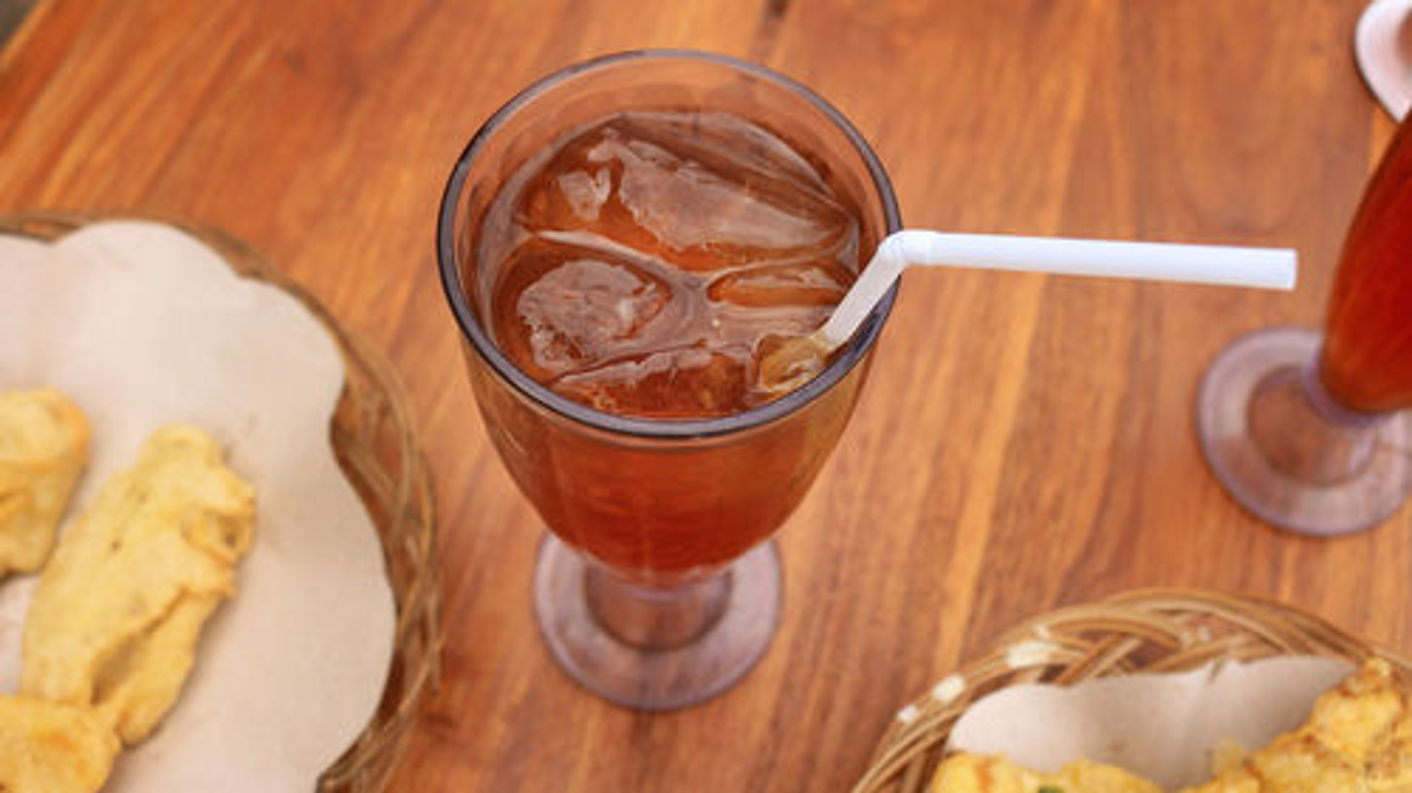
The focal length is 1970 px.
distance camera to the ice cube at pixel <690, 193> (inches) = 16.2
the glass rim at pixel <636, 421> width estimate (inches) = 3.4
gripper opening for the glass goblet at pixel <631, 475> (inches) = 3.0
